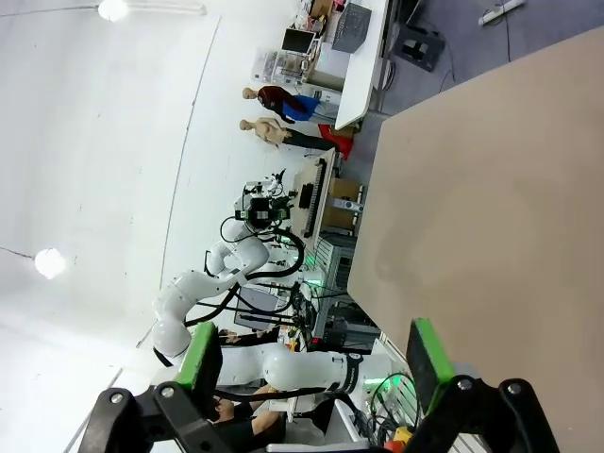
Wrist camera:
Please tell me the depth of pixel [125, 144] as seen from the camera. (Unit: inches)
The depth is 185.5 in.
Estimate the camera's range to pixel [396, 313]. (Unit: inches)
Pixel [396, 313] sits about 29.9 in away.
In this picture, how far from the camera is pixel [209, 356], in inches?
Approximately 4.8 in.
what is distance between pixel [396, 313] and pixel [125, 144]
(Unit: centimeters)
Approximately 520.1 cm.
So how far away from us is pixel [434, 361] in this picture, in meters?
Approximately 0.106 m.
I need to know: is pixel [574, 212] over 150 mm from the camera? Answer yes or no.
yes
